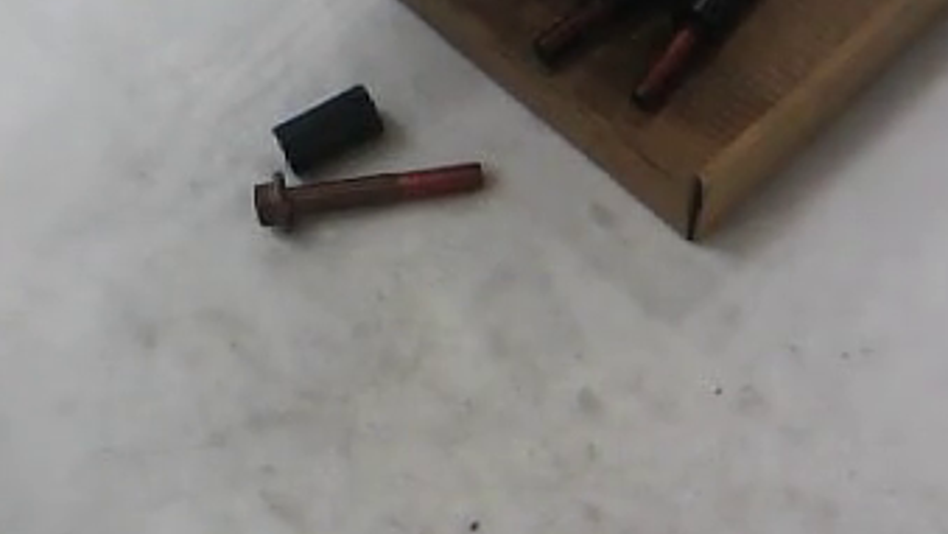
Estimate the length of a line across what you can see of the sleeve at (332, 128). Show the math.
Physical size ≈ 3.5 cm
Edges: (282, 155), (376, 106)
Size in pixels = √((376 − 282)² + (155 − 106)²) = 106 px
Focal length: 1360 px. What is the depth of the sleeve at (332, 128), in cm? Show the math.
Depth = focal length × physical size / size in pixels = 1360 × 3.5 / 106 = 44.9 cm
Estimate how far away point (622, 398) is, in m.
0.414
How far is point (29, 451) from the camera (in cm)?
43.3
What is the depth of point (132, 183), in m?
0.463
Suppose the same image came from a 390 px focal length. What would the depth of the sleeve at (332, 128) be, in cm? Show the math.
Depth = focal length × physical size / size in pixels = 390 × 3.5 / 106 = 12.9 cm
